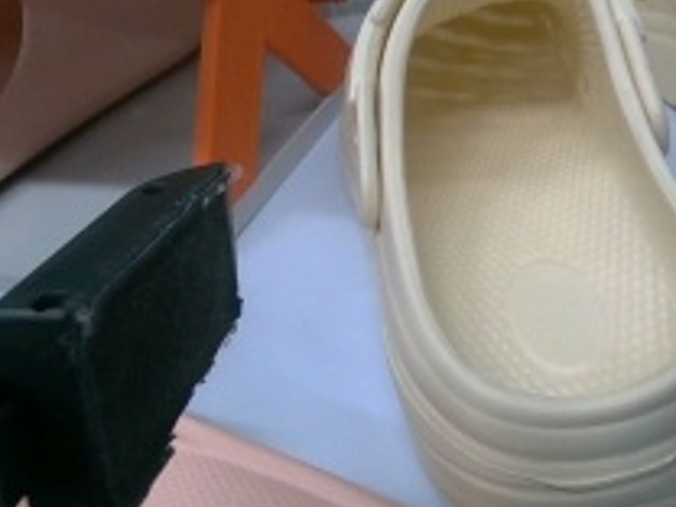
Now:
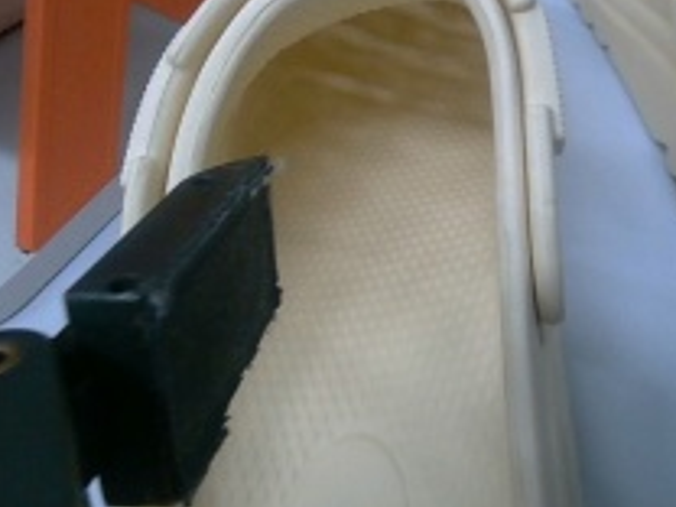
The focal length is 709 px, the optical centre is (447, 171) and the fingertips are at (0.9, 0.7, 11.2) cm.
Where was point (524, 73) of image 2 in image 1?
[613, 4]
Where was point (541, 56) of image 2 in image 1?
out of view
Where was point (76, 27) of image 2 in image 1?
[235, 58]
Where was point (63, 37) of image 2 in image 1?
[227, 67]
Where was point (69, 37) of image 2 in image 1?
[231, 65]
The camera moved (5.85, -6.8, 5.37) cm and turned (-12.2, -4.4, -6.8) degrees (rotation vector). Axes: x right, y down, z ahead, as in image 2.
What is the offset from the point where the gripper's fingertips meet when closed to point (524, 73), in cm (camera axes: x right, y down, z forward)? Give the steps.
Same point in image 1: (613, 4)
Lens distortion: small
With the camera's turn undone = (613, 4) rotated by (12.2, 4.4, 6.8) degrees = (717, -145)
Parallax in y = -145 − 73 = -218 px
Pixels from centre = -145 − 171 = -316 px
Depth = (focal length × move down − pixels from centre × move ahead) / parallax = (709 × (-6.8) − (-316) × 5.37) / (-218) = (-4821.2 − (-1696.92)) / (-218) = -3124.28 / (-218) = 14.3 cm
Right of the camera = (x − centre x) × depth / focal length = (524 − 447) × 14.3 / 709 = 1.6 cm
Down from the camera = (y − centre y) × depth / focal length = (73 − 171) × 14.3 / 709 = -2.0 cm
Offset = (right, down, depth) − fingertips = (1.6, -2.0, 14.3) − (0.9, 0.7, 11.2) = (0.7, -2.7, 3.1) cm
Would closing now pinch that exact spot? no
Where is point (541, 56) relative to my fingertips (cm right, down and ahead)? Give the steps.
Same point in image 1: out of view, so can't triangulate
Estimated depth ≈ 13.9 cm
Right of the camera = (x − centre x) × depth / focal length = (541 − 447) × 13.9 / 709 = 1.8 cm
Down from the camera = (y − centre y) × depth / focal length = (56 − 171) × 13.9 / 709 = -2.3 cm
Offset = (right, down, depth) − fingertips = (1.8, -2.3, 13.9) − (0.9, 0.7, 11.2) = (0.9, -3.0, 2.7) cm
Would closing now pinch that exact spot? no
